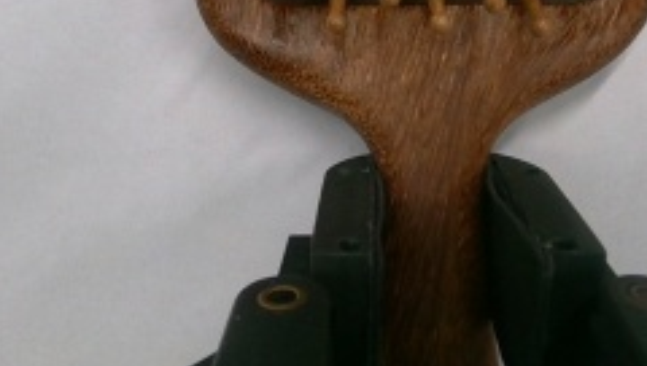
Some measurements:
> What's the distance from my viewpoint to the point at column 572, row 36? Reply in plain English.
In camera coordinates, the point at column 572, row 36 has a depth of 8.7 centimetres.
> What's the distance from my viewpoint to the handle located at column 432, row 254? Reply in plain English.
In camera coordinates, the handle located at column 432, row 254 has a depth of 8.5 centimetres.
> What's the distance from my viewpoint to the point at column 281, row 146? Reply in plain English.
In camera coordinates, the point at column 281, row 146 has a depth of 11.3 centimetres.
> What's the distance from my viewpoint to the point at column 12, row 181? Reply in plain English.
In camera coordinates, the point at column 12, row 181 has a depth of 11.6 centimetres.
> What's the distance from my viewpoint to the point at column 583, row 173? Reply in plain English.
In camera coordinates, the point at column 583, row 173 has a depth of 10.9 centimetres.
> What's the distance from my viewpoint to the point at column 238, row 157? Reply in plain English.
In camera coordinates, the point at column 238, row 157 has a depth of 11.3 centimetres.
